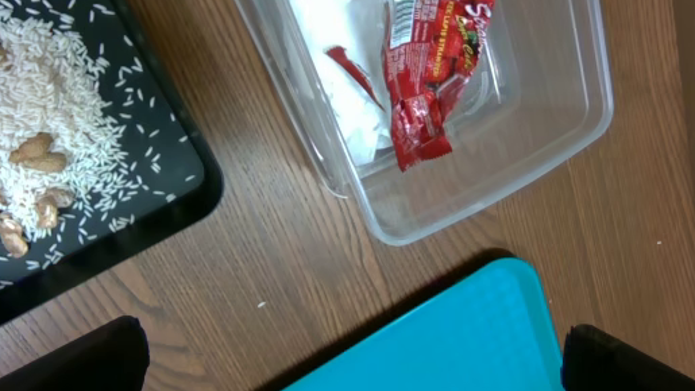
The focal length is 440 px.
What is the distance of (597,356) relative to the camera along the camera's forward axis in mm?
83

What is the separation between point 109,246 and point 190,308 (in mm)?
73

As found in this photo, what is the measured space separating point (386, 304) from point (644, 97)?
334 mm

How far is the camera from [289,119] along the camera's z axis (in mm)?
317

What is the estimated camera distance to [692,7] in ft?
1.337

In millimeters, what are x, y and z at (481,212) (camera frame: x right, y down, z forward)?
(122, 15, 396)

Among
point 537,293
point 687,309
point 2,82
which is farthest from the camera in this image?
point 687,309

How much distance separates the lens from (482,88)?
0.361m

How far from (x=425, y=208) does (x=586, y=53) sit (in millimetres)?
146

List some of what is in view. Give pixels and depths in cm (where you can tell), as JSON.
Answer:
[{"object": "small red snack wrapper", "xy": [429, 64], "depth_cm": 28.0}, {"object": "clear rectangular plastic tub", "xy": [558, 117]}]

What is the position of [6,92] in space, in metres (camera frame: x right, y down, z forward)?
(-0.191, -0.058, 0.246)

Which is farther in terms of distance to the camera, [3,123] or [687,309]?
[687,309]

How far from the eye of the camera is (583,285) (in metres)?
0.466

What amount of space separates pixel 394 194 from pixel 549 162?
0.104 meters

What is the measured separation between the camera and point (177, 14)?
276mm

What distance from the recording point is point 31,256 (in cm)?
28.0

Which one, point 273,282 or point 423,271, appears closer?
point 273,282

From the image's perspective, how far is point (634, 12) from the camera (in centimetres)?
40.3
